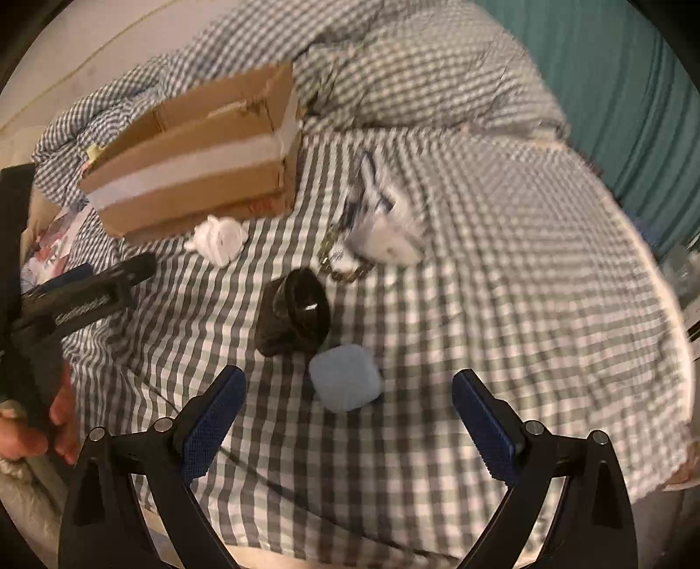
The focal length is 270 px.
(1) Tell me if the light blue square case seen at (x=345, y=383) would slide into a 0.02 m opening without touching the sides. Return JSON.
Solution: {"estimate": false}
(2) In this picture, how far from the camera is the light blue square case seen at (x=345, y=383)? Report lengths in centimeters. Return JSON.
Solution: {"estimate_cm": 19}
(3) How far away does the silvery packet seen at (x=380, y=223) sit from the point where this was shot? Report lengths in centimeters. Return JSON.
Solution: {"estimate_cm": 20}
